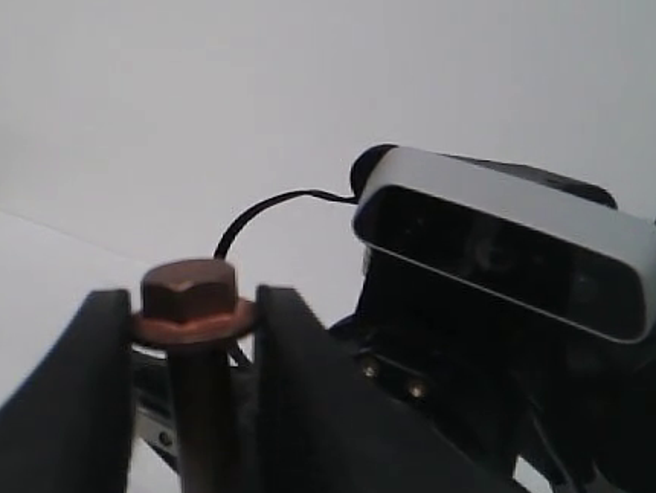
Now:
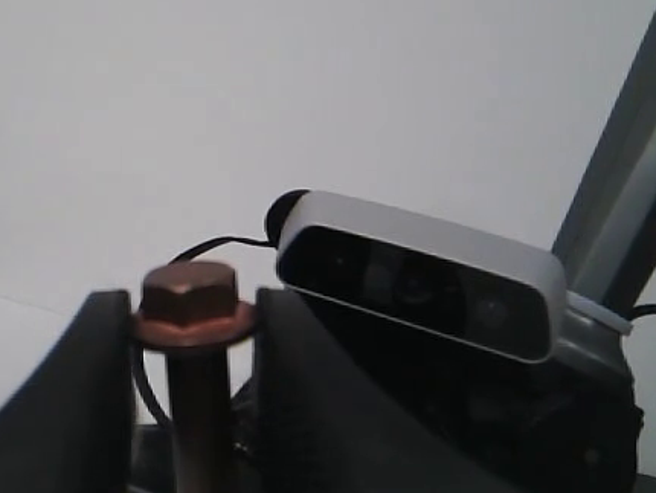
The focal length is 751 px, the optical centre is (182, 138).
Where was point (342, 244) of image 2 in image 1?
moved
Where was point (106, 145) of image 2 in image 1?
[151, 78]
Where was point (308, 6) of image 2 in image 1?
out of view
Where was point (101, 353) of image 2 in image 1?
on the gripper
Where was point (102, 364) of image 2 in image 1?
on the gripper
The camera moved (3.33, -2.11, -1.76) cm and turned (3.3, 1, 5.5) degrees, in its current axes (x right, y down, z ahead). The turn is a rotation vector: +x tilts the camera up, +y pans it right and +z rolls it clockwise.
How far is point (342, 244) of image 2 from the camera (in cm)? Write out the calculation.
In image 1: it moved, so can't triangulate
Depth ≈ 20.3 cm
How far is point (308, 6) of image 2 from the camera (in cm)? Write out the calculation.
In image 1: out of view, so can't triangulate
Depth ≈ 76.8 cm
